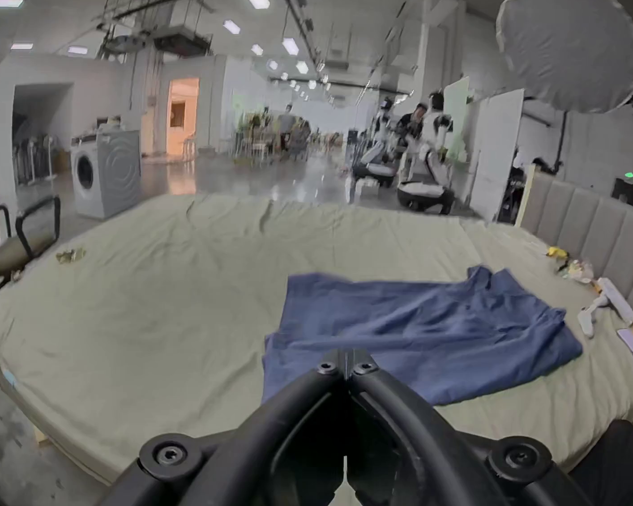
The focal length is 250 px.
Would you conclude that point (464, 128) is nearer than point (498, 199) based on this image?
No

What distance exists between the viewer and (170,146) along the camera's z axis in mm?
6018

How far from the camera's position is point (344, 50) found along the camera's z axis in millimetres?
5787

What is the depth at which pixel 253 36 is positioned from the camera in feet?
17.597

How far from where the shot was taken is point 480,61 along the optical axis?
4.160 m

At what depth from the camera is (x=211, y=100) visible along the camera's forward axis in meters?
5.755

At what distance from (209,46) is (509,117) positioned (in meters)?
7.422

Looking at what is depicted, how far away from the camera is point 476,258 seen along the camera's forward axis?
75.6cm

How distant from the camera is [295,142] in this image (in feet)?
20.280

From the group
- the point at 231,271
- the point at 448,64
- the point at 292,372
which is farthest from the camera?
the point at 448,64

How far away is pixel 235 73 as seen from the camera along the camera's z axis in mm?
5681

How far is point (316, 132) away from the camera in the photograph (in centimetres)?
638.3

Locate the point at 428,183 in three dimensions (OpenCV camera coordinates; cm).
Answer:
(147.1, -92.0, 307.3)

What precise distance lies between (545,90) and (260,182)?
375.9cm

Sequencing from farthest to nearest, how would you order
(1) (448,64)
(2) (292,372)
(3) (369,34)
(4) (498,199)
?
(3) (369,34), (1) (448,64), (4) (498,199), (2) (292,372)

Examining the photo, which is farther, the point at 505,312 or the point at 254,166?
the point at 254,166

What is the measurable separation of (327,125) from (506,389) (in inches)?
279.31

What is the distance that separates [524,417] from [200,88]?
26.071 ft

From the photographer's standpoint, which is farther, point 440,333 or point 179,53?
point 179,53

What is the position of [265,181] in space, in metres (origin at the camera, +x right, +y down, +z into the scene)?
(-0.838, -1.147, 3.983)

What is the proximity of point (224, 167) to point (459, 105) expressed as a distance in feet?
15.170

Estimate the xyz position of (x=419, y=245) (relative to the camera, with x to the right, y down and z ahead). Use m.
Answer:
(0.349, -0.024, 0.820)

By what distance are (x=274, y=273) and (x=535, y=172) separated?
1.441 metres
